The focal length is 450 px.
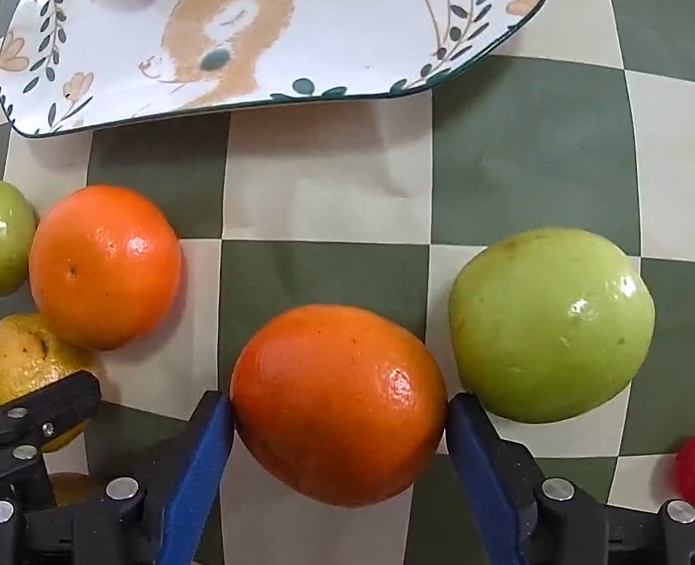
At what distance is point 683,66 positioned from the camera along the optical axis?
0.425 feet

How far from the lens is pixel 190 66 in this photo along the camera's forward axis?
162 millimetres

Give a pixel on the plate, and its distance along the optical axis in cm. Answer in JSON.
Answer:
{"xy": [414, 34], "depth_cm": 14.3}

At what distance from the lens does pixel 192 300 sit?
0.170 metres

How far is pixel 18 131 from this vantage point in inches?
6.29

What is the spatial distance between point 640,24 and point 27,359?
0.278 m

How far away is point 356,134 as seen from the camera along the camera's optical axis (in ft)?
0.515

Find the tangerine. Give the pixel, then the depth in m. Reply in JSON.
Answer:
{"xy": [338, 404], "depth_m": 0.099}

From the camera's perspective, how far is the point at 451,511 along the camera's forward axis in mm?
149

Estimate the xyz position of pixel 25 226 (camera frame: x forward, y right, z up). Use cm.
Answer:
(17.1, -15.2, 2.7)

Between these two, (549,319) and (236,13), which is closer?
(549,319)

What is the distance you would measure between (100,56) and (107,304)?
133 mm

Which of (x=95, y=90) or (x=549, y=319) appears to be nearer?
(x=549, y=319)

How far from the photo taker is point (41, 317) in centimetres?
15.0

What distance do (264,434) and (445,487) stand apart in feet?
0.263

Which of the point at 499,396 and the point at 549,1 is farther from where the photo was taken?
the point at 549,1

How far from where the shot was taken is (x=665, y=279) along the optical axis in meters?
0.134

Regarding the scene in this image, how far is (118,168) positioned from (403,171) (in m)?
0.126

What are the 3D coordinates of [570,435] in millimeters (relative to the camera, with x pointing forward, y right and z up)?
(141, 81, -55)
